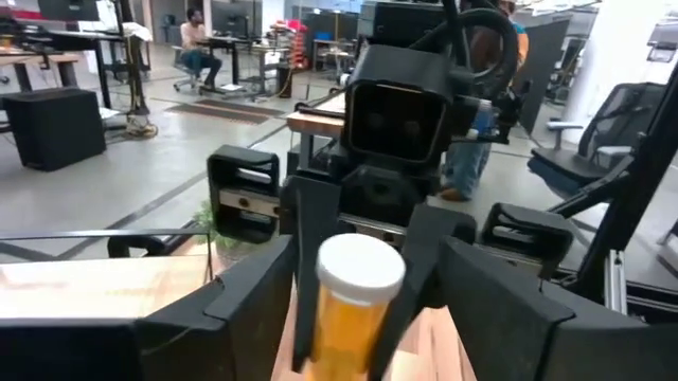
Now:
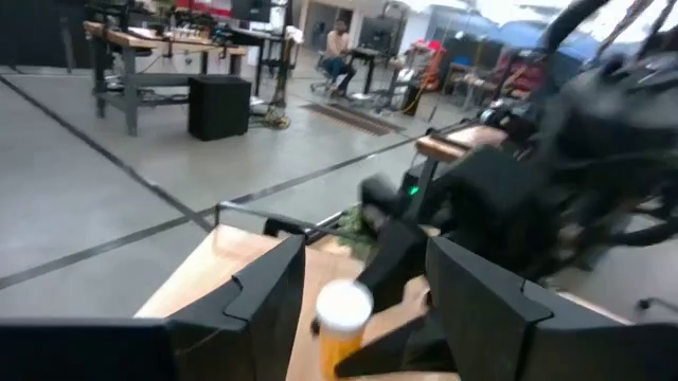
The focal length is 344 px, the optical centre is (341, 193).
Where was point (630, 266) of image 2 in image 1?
[497, 190]
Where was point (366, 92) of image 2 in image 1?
[235, 82]
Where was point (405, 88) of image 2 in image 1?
[275, 71]
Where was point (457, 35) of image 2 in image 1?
[314, 11]
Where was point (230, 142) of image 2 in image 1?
[86, 165]
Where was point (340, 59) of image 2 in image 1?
[199, 52]
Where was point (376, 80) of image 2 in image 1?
[243, 68]
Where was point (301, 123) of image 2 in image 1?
[171, 127]
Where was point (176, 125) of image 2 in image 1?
[5, 160]
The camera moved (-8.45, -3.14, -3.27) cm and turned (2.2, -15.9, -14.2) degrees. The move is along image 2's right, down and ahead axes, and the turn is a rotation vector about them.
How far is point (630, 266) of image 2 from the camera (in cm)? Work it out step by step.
In image 1: (497, 190)
Lens distortion: small
Without the rotation = (497, 190) rotated by (-2.2, 15.9, 14.2) degrees = (625, 263)
Disparity in x = 625 - 630 = -5 px, too small to triangulate
Estimated depth: about 259.2 cm
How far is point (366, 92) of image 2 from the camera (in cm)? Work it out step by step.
In image 1: (235, 82)
Lens distortion: small
Without the rotation = (235, 82) rotated by (-2.2, 15.9, 14.2) degrees = (360, 90)
Disparity in x = 360 - 366 = -6 px, too small to triangulate
Estimated depth: about 543.6 cm
